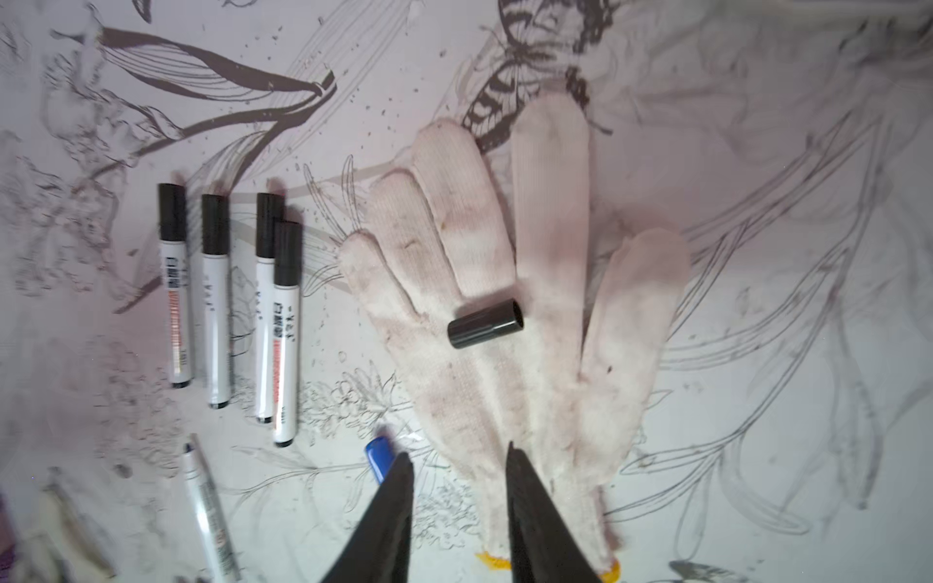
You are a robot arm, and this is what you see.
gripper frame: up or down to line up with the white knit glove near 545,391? down
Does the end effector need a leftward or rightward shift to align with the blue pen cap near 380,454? left
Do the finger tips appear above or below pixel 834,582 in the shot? above
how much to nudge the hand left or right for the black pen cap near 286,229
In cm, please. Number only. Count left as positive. +9.9
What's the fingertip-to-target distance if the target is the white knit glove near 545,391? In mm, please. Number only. 72
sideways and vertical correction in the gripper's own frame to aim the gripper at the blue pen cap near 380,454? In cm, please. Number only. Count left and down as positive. +4.8, +8.5
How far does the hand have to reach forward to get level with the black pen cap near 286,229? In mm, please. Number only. 116
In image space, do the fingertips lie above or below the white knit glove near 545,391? below
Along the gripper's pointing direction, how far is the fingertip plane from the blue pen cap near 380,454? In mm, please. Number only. 71
